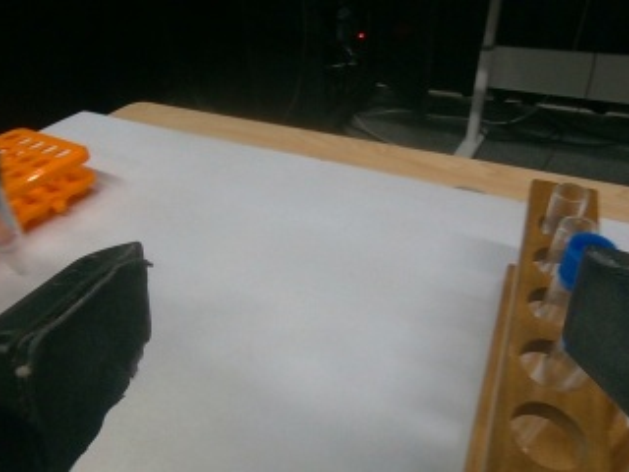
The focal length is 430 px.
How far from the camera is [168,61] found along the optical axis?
1574 millimetres

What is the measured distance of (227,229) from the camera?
1.245ft

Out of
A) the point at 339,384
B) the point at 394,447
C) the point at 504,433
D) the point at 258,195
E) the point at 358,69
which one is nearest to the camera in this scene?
the point at 504,433

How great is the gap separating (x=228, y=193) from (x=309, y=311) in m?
0.176

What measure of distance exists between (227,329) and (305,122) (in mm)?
1483

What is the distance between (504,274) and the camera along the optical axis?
31.5cm

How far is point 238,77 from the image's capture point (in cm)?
156.5

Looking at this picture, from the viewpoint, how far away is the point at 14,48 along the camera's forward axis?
1022 mm

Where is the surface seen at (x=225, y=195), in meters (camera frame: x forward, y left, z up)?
(0.422, 0.089, 0.040)

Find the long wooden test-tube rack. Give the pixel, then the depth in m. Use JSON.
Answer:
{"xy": [547, 376], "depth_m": 0.154}

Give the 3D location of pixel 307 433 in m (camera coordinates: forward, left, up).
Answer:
(0.232, 0.004, -0.108)

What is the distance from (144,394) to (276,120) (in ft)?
4.889

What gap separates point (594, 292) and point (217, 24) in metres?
1.614

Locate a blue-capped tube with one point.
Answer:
(576, 258)

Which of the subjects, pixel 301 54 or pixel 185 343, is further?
pixel 301 54

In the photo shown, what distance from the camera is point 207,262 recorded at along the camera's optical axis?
0.345 metres

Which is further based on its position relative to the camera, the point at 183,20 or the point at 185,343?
the point at 183,20

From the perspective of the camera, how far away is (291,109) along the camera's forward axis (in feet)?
5.288

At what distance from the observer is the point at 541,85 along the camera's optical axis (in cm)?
150.6
